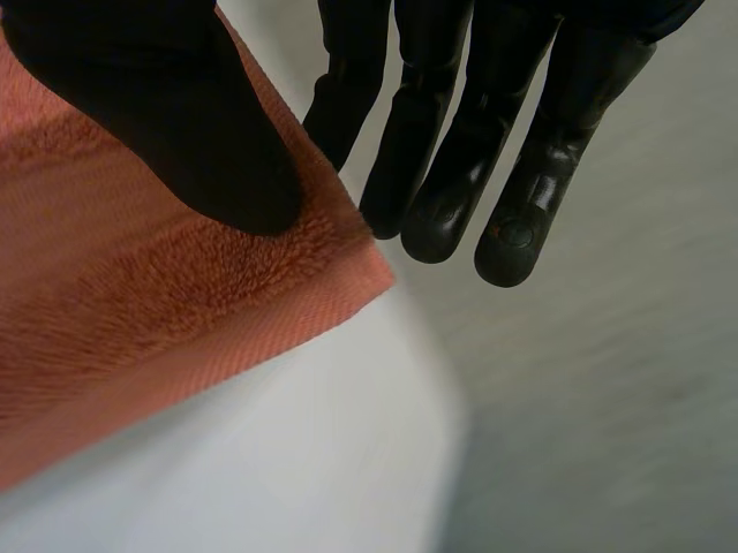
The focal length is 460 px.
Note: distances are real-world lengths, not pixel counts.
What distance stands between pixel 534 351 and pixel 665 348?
0.148m

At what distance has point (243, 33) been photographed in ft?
1.941

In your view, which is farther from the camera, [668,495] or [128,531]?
[668,495]

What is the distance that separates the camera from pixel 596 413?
57.5 cm

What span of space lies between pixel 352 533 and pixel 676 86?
1.791ft

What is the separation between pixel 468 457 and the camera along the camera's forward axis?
0.642 meters

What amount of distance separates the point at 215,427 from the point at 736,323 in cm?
55.7

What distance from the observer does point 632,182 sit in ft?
1.652

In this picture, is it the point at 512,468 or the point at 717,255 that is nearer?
the point at 717,255

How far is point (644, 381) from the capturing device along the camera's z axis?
549 millimetres

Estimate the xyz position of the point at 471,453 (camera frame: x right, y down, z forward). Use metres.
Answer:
(0.150, 0.255, 0.639)

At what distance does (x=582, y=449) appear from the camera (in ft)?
1.940

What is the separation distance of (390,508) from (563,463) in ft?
0.912

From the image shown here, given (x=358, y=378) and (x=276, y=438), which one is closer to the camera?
(x=276, y=438)

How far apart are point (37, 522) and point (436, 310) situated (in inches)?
18.62

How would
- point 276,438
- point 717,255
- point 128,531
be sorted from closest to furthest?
point 128,531, point 276,438, point 717,255

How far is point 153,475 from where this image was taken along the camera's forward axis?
0.259 meters

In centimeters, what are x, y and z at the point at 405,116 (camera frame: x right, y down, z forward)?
(1.2, -4.6, 13.4)

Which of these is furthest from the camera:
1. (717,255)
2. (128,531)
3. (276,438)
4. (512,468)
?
(512,468)

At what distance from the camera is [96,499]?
0.228 m

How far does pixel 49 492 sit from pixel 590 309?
54.3cm

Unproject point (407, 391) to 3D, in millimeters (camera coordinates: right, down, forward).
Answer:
(59, 165, 634)

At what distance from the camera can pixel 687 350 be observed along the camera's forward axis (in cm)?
52.6
